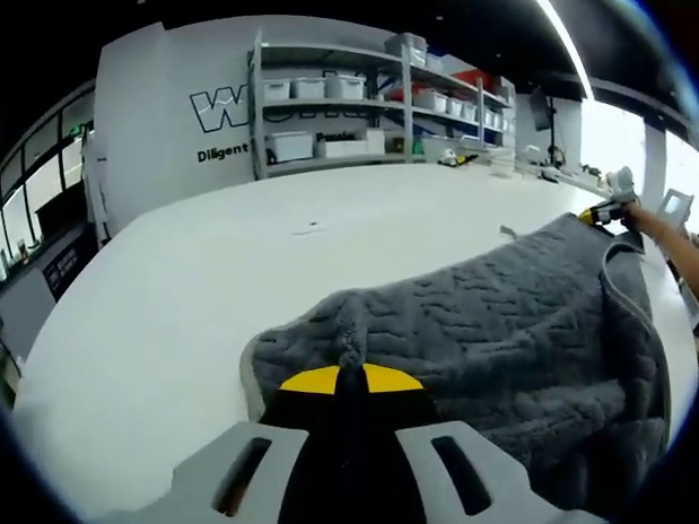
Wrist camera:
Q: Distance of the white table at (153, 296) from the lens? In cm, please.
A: 19.3 cm.
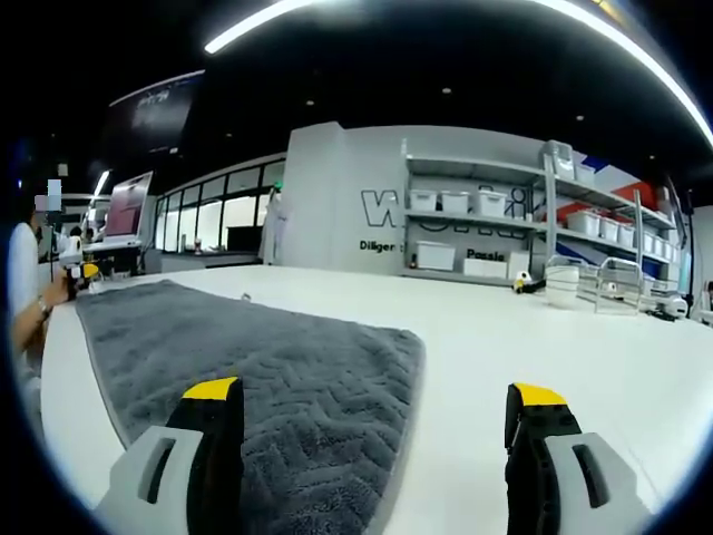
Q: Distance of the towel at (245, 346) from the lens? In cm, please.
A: 23.3 cm.
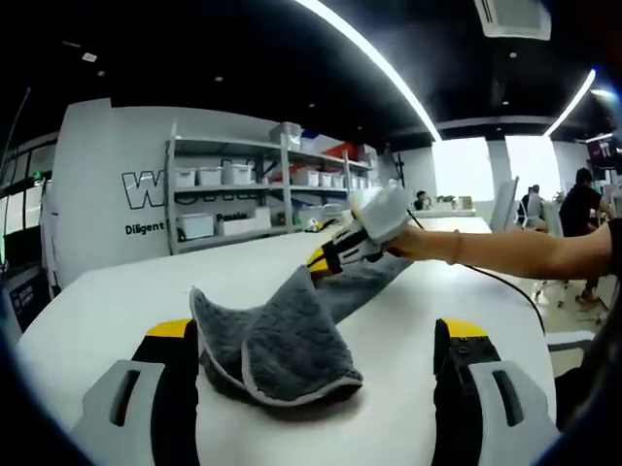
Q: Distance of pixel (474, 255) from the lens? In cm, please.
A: 25.5 cm.
